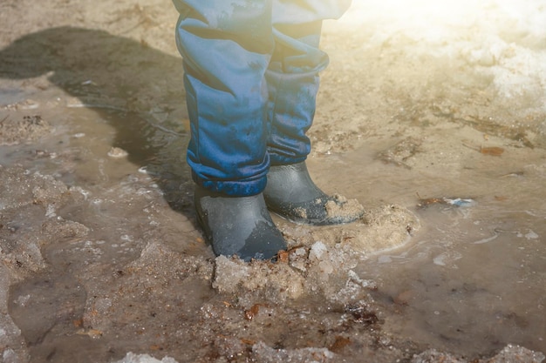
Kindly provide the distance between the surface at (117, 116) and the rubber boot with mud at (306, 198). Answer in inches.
23.3 inches
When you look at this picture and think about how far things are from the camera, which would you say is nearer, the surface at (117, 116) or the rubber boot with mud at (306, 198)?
the rubber boot with mud at (306, 198)
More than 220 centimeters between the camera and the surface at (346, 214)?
no
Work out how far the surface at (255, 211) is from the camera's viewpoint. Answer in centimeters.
139.6 centimeters
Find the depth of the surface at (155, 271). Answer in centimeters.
133.9 centimeters
